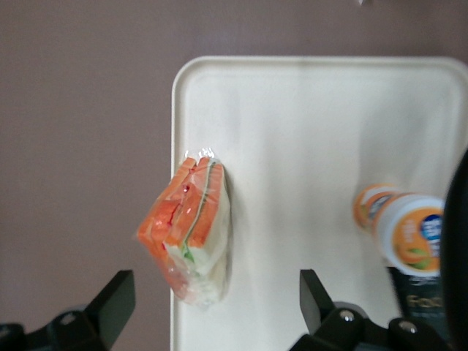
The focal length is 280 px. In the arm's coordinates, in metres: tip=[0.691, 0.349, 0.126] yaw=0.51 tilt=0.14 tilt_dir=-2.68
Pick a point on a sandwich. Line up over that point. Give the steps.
Sandwich: at (191, 232)
Going straight down, the gripper lands at: (246, 213)
Offset right in the picture ≈ -0.025 m
Offset up in the picture ≈ 0.012 m, after correcting for the viewing angle (in raw pixels, the point is below the landing spot)
Picture right, in the arm's axes = (cos(yaw), sin(yaw)) = (cos(0.51), sin(0.51)) = (0.873, 0.488)
Picture up, in the arm's axes = (-sin(yaw), cos(yaw)) = (-0.488, 0.873)
Move = offset right × picture right + offset up × picture up = -0.025 × (0.873, 0.488) + 0.012 × (-0.488, 0.873) = (-0.028, -0.002) m
Goal = tip + move = (0.691, 0.349) + (-0.028, -0.002) = (0.663, 0.347) m
Length of the move = √((-0.028)² + (-0.002)²) = 0.028 m
Lined up before the move (within 0.02 m)? 0.028 ≥ 0.02, so no
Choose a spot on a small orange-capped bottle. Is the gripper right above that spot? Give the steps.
Small orange-capped bottle: at (406, 234)
Going straight down, the gripper lands at: (246, 213)
Offset right in the picture ≈ 0.115 m
Offset up in the picture ≈ 0.009 m, after correcting for the viewing angle (in raw pixels, the point is below the landing spot)
Picture right, in the arm's axes = (cos(yaw), sin(yaw)) = (cos(0.51), sin(0.51)) = (0.873, 0.488)
Picture up, in the arm's axes = (-sin(yaw), cos(yaw)) = (-0.488, 0.873)
Move = offset right × picture right + offset up × picture up = 0.115 × (0.873, 0.488) + 0.009 × (-0.488, 0.873) = (0.096, 0.064) m
Goal = tip + move = (0.691, 0.349) + (0.096, 0.064) = (0.787, 0.413) m
Length of the move = √(0.096² + 0.064²) = 0.115 m
Lined up (within 0.02 m)? 0.115 ≥ 0.02, so no
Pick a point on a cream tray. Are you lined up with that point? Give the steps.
Cream tray: at (307, 139)
Going straight down, the gripper lands at: (246, 213)
Offset right in the picture ≈ 0.059 m
Offset up in the picture ≈ 0.072 m
Picture right, in the arm's axes = (cos(yaw), sin(yaw)) = (cos(0.51), sin(0.51)) = (0.873, 0.488)
Picture up, in the arm's axes = (-sin(yaw), cos(yaw)) = (-0.488, 0.873)
Move = offset right × picture right + offset up × picture up = 0.059 × (0.873, 0.488) + 0.072 × (-0.488, 0.873) = (0.016, 0.092) m
Goal = tip + move = (0.691, 0.349) + (0.016, 0.092) = (0.707, 0.441) m
Length of the move = √(0.016² + 0.092²) = 0.093 m
Lined up (within 0.02 m)? 0.093 ≥ 0.02, so no
